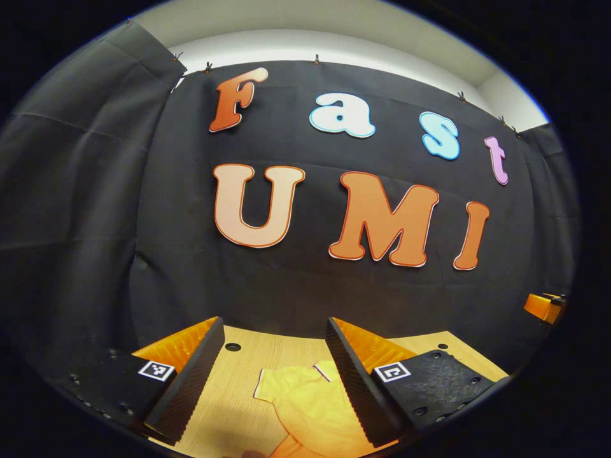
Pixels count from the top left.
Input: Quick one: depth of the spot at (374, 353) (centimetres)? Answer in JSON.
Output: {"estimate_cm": 9.1}
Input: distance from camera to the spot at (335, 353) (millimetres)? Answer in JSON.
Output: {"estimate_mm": 114}
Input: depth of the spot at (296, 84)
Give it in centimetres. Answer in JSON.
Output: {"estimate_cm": 66.6}
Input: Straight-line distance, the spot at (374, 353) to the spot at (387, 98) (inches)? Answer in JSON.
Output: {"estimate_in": 37.8}
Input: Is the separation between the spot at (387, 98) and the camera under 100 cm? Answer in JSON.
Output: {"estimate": true}
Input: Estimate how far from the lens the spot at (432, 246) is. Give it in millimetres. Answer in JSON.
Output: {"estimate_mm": 654}
